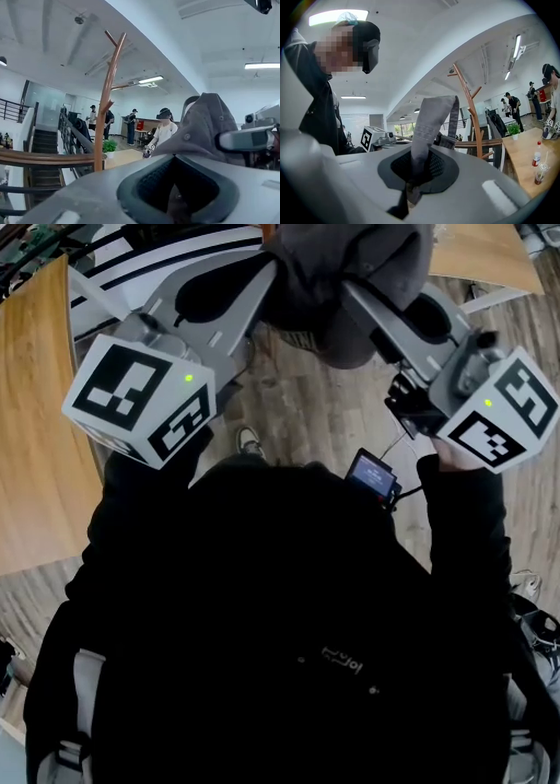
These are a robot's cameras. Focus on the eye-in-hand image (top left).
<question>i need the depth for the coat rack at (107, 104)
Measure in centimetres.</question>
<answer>48.6cm</answer>
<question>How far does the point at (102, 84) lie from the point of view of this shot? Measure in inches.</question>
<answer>246.2in</answer>
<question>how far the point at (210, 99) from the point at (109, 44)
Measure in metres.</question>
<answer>3.879m</answer>
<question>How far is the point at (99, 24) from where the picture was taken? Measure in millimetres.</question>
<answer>2246mm</answer>
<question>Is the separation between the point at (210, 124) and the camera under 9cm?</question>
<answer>no</answer>
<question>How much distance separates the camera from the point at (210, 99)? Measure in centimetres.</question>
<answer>13.9cm</answer>
